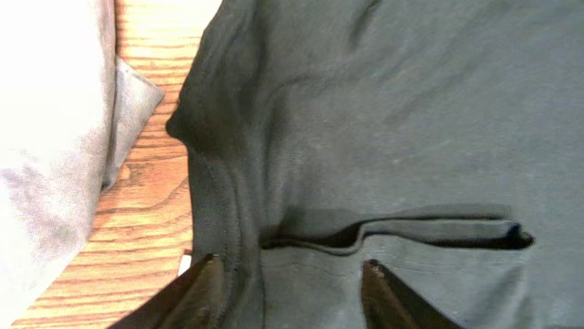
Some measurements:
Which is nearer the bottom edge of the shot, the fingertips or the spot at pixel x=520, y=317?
The spot at pixel x=520, y=317 is closer to the bottom edge than the fingertips.
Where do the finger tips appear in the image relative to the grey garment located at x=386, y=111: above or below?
In the image, the finger tips are below the grey garment located at x=386, y=111.
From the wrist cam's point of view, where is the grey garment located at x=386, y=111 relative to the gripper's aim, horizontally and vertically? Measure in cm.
Approximately 5.1 centimetres to the right and 2.8 centimetres up.
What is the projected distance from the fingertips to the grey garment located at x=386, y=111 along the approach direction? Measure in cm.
I'd say 8.6 centimetres.
